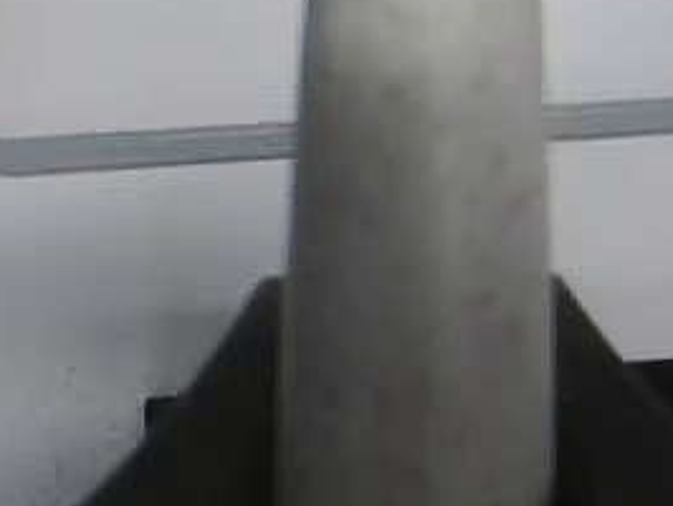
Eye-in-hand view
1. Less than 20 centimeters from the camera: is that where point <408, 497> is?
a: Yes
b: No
a
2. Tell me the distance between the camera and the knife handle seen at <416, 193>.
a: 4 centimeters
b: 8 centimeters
b
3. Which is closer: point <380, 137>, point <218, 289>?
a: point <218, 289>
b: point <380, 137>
b
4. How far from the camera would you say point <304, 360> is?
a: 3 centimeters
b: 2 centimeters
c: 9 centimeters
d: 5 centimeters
c
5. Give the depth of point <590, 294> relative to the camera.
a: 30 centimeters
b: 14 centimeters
a
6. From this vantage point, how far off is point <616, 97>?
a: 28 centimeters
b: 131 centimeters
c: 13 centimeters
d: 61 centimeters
a
